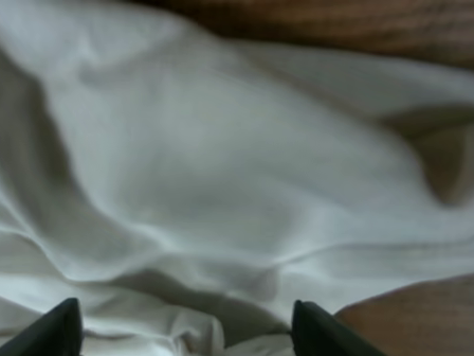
In the wrist camera's image, what's the vertical gap between the white fabric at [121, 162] and the gripper's pointing direction in centimeters? Tell me briefly.
3.5 centimeters up.
Would moving the gripper 1 centimeter in its pointing direction leave it still before the white fabric? (Y/N)
Y
Could you work out how far sideways the hand needs to shift to line up with the white fabric in centimeters? Answer in a sentence.
I'd say 2.2 centimeters to the left.
